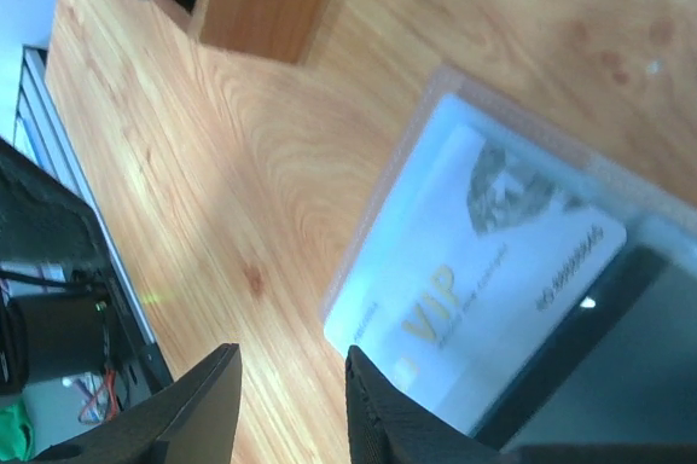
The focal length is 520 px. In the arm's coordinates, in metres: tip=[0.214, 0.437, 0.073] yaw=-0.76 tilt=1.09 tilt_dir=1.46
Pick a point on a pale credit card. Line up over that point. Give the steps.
Pale credit card: at (451, 307)
Where the gripper would land: (384, 338)
Offset right in the image ≈ 0.026 m
Offset up in the image ≈ 0.013 m
Image right, in the arm's axes = (cos(yaw), sin(yaw)) = (cos(-0.76), sin(-0.76)) = (0.725, -0.689)
Image up, in the arm's axes = (-sin(yaw), cos(yaw)) = (0.689, 0.725)
Move = offset right × image right + offset up × image up = 0.026 × (0.725, -0.689) + 0.013 × (0.689, 0.725) = (0.028, -0.008) m
Goal = tip + move = (0.214, 0.437) + (0.028, -0.008) = (0.242, 0.429) m
Length of the move = √(0.028² + (-0.008)²) = 0.029 m
Already lined up (within 0.02 m)? 0.029 ≥ 0.02, so no
